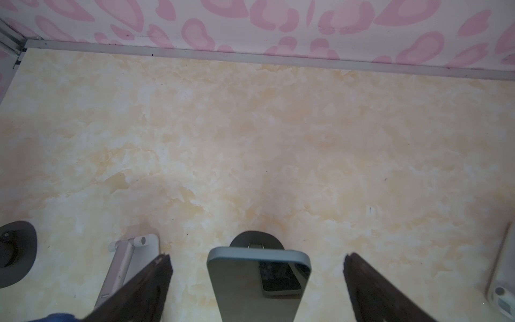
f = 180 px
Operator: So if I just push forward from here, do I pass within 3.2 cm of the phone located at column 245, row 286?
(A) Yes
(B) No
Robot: B
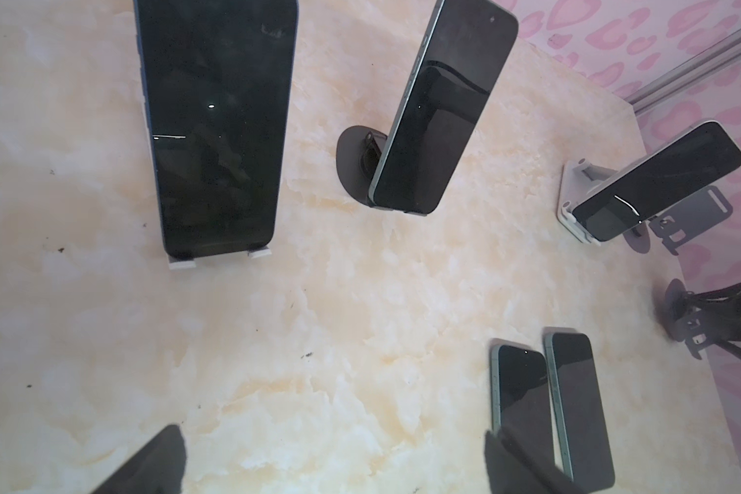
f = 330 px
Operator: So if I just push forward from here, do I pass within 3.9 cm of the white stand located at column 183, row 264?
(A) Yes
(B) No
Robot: B
